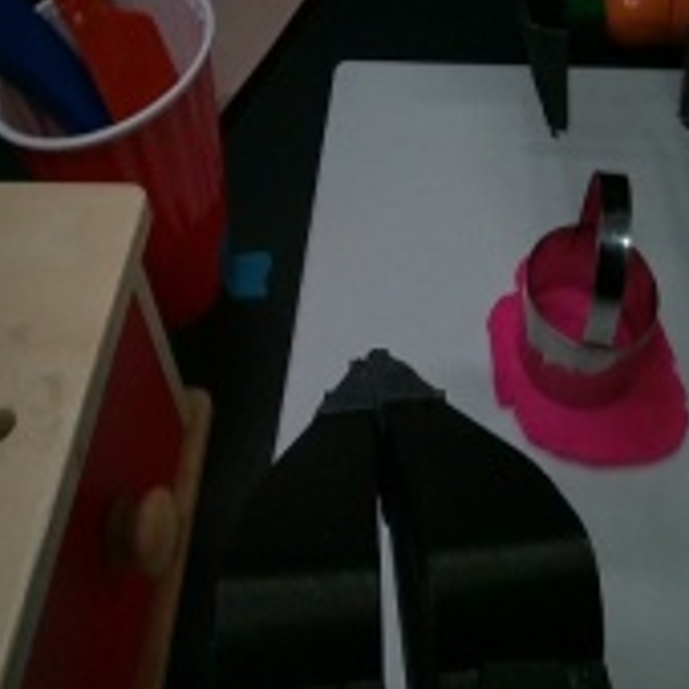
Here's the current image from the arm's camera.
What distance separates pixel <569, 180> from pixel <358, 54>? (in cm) The direct distance between pixel <569, 180> and pixel <358, 54> works out to 15.9 cm.
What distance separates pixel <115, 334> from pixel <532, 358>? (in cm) The direct distance between pixel <115, 334> and pixel <532, 358> works out to 17.0 cm.
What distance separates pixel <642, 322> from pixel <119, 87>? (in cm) The direct distance between pixel <642, 322> and pixel <119, 87> works out to 24.4 cm.
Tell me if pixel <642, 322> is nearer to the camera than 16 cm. no
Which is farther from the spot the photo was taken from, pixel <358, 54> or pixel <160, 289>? Of pixel <358, 54> and pixel <160, 289>, the camera is farther from pixel <358, 54>.
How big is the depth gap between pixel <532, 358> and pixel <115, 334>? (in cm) The distance from the camera to pixel <532, 358> minus the distance to pixel <115, 334> comes out to 7.2 cm.
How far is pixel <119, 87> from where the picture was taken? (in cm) Pixel <119, 87> is at a depth of 28.8 cm.
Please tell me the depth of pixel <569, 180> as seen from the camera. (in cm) From the viewpoint of this photo, pixel <569, 180> is 35.0 cm away.
